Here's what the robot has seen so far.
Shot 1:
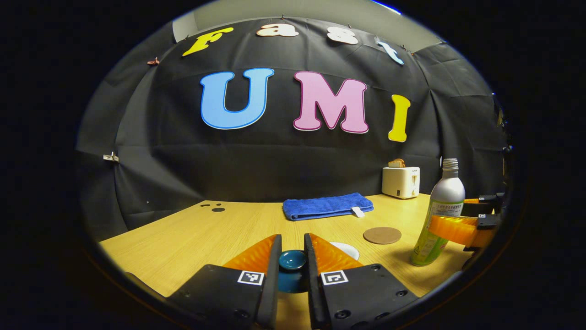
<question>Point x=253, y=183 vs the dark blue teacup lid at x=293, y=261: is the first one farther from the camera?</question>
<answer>yes</answer>
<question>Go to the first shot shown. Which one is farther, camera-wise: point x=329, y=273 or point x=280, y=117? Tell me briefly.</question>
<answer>Point x=280, y=117.</answer>
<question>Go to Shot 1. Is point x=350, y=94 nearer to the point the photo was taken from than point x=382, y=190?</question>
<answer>yes</answer>
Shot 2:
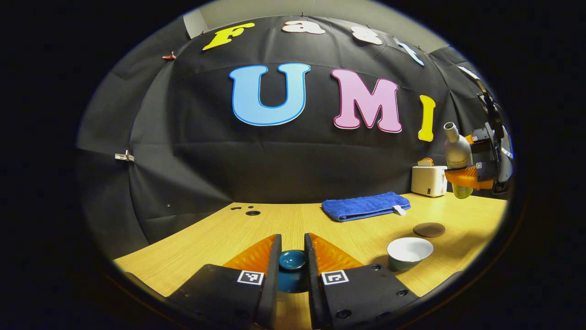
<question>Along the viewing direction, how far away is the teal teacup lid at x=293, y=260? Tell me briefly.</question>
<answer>Looks like 103 mm.</answer>
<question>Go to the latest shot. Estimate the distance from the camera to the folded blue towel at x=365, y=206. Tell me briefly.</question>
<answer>Close to 457 mm.</answer>
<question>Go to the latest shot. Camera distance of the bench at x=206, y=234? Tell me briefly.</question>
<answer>Around 285 mm.</answer>
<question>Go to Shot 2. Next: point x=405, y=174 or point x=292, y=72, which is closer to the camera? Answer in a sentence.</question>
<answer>Point x=292, y=72 is nearer the lens.</answer>
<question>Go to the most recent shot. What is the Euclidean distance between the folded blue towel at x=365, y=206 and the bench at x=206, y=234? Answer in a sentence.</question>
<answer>That's roughly 502 mm.</answer>
